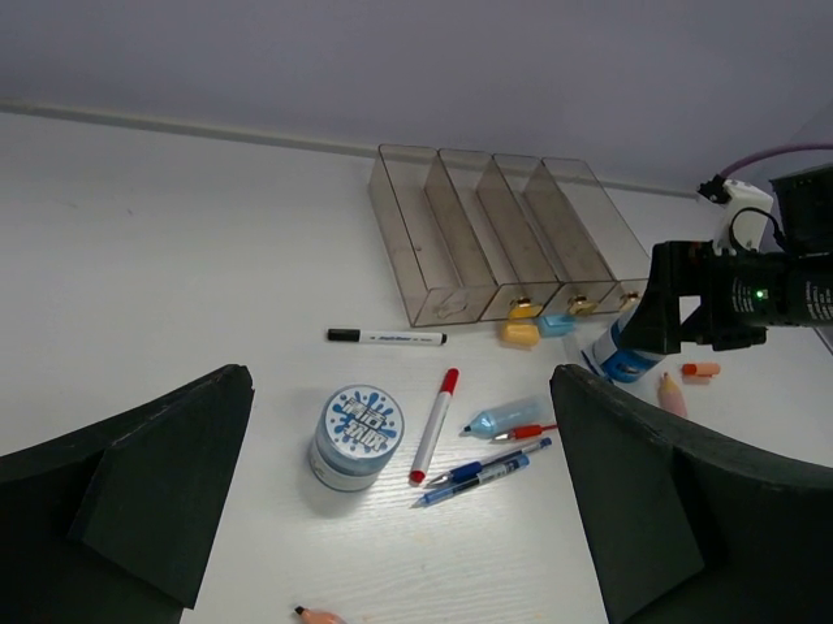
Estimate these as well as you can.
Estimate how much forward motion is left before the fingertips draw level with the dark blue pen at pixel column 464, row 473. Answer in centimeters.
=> 9.4cm.
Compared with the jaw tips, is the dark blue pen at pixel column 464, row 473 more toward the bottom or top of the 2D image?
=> Bottom.
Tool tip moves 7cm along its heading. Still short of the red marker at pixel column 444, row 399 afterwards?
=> Yes.
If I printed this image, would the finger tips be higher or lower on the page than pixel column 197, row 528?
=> Higher.
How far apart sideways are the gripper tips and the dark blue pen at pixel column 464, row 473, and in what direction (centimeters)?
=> 4.5cm right.
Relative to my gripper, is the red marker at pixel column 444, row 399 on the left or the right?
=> Right.
